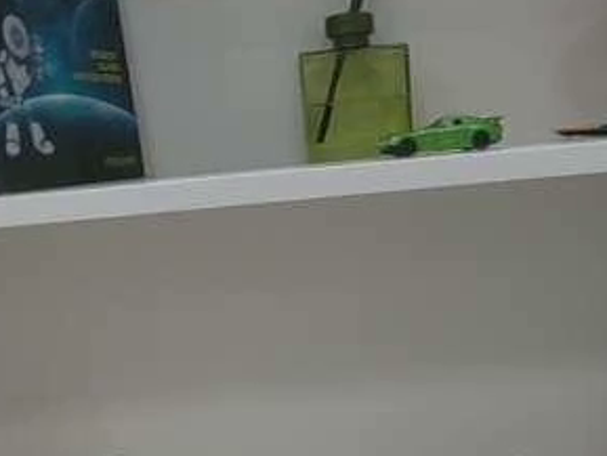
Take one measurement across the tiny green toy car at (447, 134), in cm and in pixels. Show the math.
Real span ≈ 7.5 cm
Opposite edges: (390, 139), (503, 131)
Span in the image = √((503 − 390)² + (139 − 131)²) = 113 px
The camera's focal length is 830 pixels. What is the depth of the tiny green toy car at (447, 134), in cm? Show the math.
Depth = focal length × real span / span in the image = 830 × 7.5 / 113 = 55.1 cm
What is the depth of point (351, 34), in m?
0.664
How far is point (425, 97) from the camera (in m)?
0.711
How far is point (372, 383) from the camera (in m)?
0.752
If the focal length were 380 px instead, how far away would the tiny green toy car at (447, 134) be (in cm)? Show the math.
Depth = focal length × real span / span in the image = 380 × 7.5 / 113 = 25.2 cm
